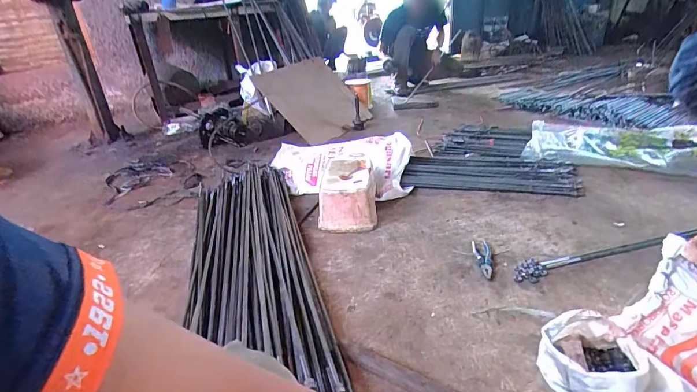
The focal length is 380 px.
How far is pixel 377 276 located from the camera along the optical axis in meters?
1.121

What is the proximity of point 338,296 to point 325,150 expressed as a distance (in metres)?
0.843

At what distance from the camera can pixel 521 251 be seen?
1.178 m

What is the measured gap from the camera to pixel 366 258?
1.194 m

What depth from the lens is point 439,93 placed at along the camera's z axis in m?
2.643

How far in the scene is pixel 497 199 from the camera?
148.4 cm

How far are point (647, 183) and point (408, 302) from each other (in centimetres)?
115.9

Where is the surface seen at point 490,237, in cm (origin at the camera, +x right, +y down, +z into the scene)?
(46.5, 13.5, 125.2)

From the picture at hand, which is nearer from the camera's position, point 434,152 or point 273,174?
point 273,174

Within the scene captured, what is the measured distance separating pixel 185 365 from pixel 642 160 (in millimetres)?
1947

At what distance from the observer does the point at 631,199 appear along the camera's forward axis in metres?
1.425

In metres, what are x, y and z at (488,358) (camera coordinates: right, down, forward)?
(0.307, 0.357, 0.844)

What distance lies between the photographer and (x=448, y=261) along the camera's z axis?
1150 mm

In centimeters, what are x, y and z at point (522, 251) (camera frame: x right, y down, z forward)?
(53.4, 16.9, 117.5)

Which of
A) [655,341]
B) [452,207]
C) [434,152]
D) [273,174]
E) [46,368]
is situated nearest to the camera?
[46,368]

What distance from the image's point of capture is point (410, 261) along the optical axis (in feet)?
3.849

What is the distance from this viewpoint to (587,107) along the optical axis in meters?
2.256

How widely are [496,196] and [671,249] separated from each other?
740mm

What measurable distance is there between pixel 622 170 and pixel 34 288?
189.4cm

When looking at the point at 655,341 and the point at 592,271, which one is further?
the point at 592,271

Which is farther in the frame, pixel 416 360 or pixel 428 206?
pixel 428 206

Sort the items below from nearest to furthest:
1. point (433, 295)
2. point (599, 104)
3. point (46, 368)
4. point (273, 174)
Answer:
point (46, 368) → point (433, 295) → point (273, 174) → point (599, 104)

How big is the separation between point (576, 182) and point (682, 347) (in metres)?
0.837
